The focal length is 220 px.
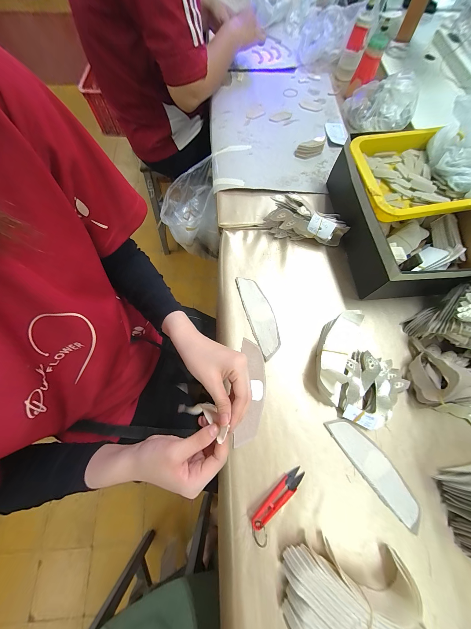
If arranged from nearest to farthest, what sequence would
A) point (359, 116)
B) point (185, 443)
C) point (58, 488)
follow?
point (185, 443)
point (58, 488)
point (359, 116)

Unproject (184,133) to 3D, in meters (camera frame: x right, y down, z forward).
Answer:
(-0.162, -0.579, 0.691)

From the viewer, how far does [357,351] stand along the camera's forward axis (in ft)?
1.323

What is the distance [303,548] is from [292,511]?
0.039 m

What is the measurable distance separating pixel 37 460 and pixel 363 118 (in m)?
0.980

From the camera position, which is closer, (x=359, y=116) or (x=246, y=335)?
(x=246, y=335)

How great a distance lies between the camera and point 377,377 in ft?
1.199

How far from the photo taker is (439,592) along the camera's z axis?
0.967 feet

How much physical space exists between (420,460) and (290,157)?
0.706 meters

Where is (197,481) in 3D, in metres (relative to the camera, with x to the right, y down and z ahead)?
(-0.042, 0.182, 0.236)

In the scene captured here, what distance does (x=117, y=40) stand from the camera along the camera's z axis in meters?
0.502

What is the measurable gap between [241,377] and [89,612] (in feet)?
4.082

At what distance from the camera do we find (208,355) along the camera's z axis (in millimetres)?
268

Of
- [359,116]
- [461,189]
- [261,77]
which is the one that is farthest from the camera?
[261,77]

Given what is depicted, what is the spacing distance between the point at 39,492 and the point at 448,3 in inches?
63.64

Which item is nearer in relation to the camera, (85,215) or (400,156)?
(85,215)

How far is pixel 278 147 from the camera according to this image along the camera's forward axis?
22.94 inches

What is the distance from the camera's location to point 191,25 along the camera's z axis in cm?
47.9

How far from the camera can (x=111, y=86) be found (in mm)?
590

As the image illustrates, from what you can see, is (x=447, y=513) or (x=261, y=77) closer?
(x=447, y=513)

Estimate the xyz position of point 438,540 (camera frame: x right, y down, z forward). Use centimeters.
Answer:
(29.4, 32.7, 31.3)

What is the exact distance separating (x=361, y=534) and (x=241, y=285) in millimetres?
445

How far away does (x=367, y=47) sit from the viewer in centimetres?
55.7
